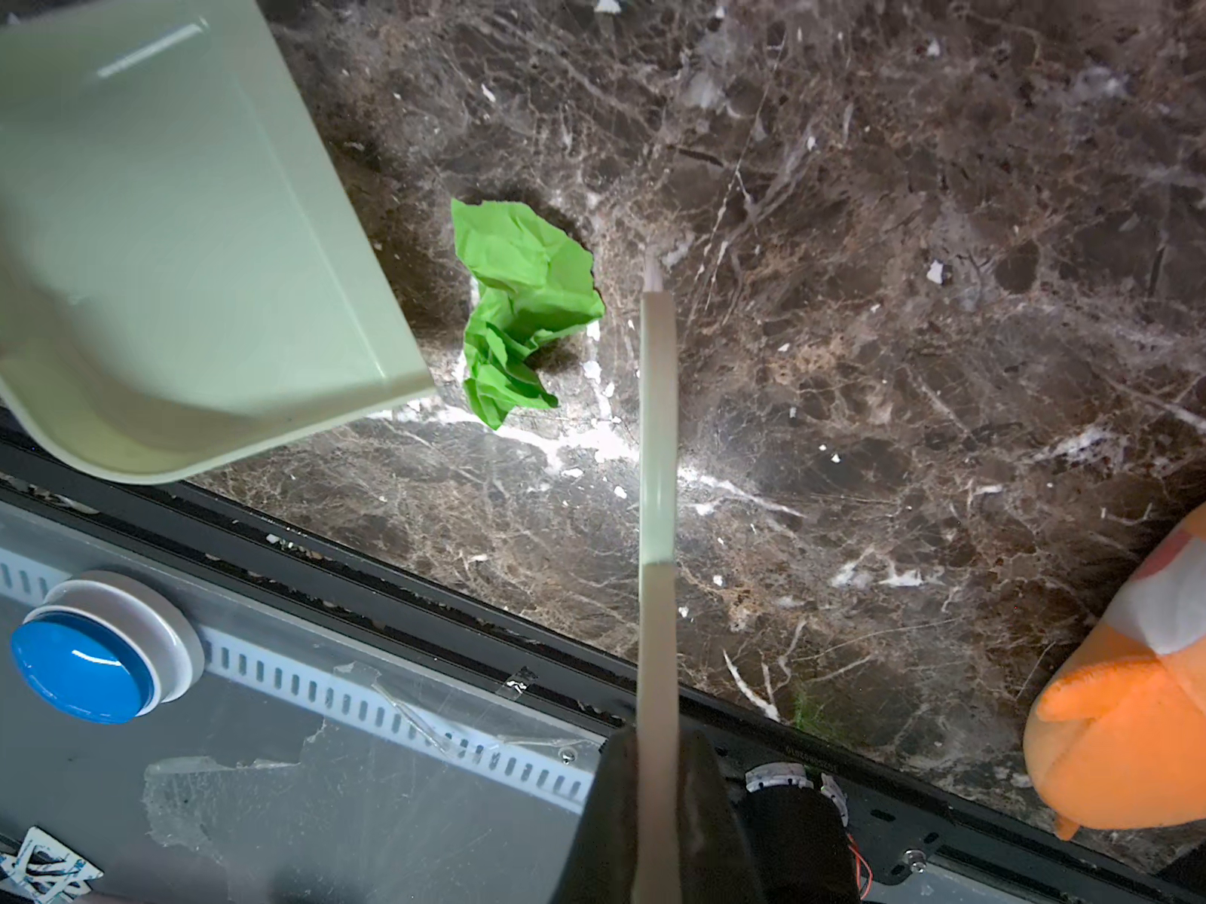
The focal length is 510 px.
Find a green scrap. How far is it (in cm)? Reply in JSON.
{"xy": [524, 258], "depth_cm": 19.8}
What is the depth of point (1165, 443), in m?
0.21
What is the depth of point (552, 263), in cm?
19.9
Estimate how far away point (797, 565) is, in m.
0.25
